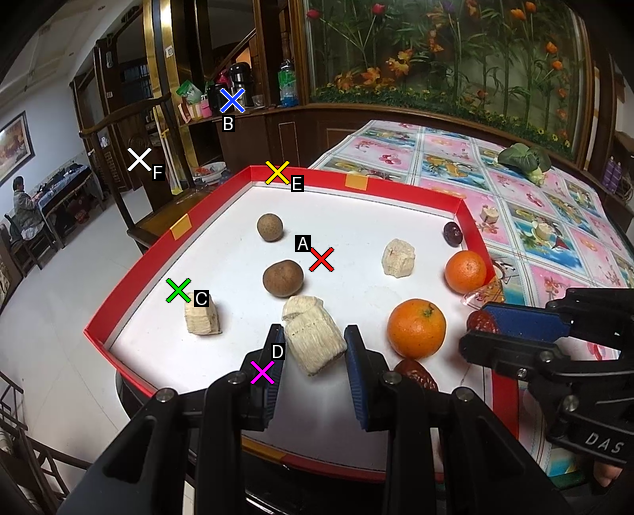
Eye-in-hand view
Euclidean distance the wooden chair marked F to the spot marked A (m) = 1.008
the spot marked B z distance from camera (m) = 1.327
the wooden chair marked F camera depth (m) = 0.736
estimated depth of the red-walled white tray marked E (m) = 0.274
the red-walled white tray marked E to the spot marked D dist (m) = 0.246
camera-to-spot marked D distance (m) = 0.081
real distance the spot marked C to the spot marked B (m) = 1.711
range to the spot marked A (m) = 0.189
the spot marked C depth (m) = 0.164
